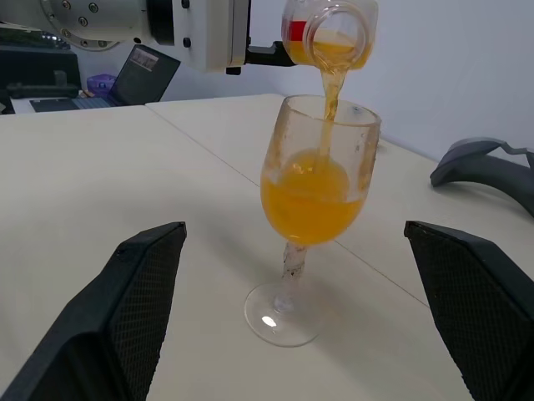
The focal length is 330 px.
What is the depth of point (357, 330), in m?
0.27
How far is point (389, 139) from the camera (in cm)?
70.5
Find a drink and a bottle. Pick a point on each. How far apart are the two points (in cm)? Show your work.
Drink: at (309, 208), depth ≈ 19.3 cm
Bottle: at (344, 45), depth ≈ 19.0 cm
Gap across the image ≈ 9.7 cm
Depth gap = 19.3 − 19.0 = 0.3 cm
Straight-line distance = √(gap across the image² + depth gap²) = √(9.7² + 0.3²) = 9.7 cm
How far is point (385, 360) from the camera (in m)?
0.25
